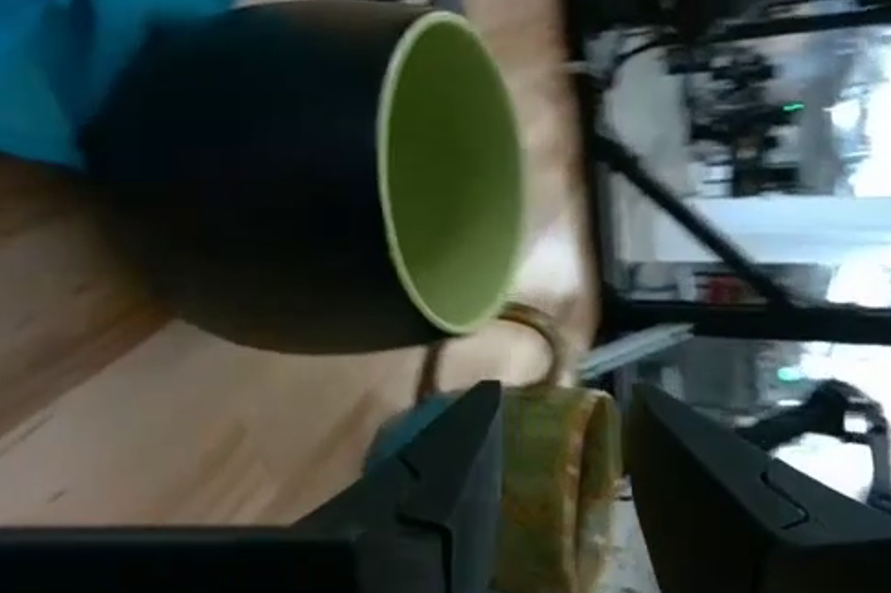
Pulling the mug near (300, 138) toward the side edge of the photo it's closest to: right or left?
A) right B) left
B

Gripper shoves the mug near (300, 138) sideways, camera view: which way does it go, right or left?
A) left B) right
A

